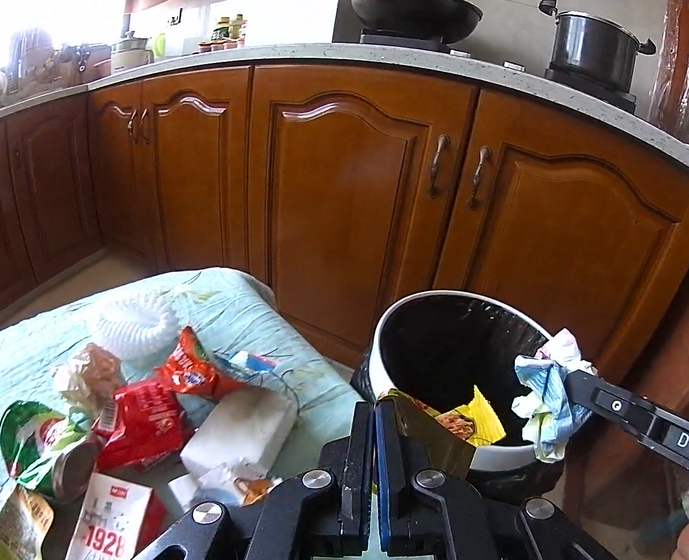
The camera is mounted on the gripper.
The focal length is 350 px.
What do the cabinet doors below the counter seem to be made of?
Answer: They seem to be made of wood.
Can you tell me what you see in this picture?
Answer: I see a kitchen with brown cabinets, a cloth-covered surface holding crumpled wrappers and other litter, a lined trash bin, and black gripper jaws in the foreground.
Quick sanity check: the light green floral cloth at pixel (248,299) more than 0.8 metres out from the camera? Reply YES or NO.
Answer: NO
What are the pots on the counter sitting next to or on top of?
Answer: The dark pots are sitting on top of black stove-like bases on the counter.
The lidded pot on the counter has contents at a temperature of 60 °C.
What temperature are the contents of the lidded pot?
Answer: 60 °C
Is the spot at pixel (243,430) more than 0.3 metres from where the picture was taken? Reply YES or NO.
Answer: NO
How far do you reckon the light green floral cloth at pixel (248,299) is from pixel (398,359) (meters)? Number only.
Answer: 0.168
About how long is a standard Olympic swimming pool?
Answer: A standard Olympic swimming pool is 50 metres long.
